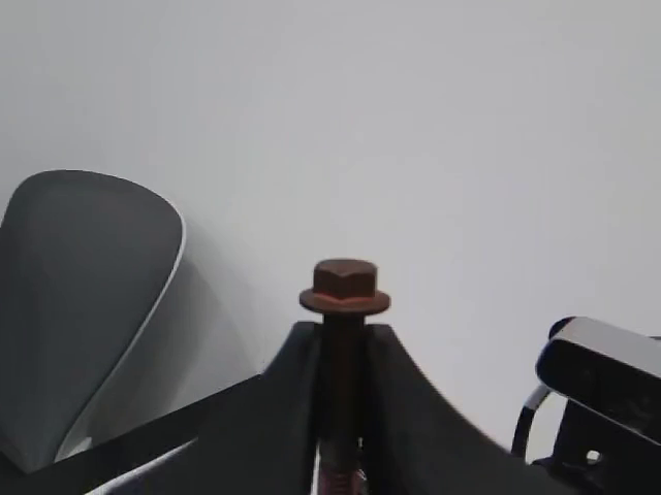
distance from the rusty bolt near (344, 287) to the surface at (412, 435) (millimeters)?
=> I'd say 34mm.
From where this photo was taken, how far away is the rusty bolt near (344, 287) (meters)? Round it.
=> 0.10m, roughly.
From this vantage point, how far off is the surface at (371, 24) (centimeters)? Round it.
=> 77cm.
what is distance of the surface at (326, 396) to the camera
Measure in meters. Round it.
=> About 0.10m.
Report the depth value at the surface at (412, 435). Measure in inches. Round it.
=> Roughly 3in from the viewpoint.
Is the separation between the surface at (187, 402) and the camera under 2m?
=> yes
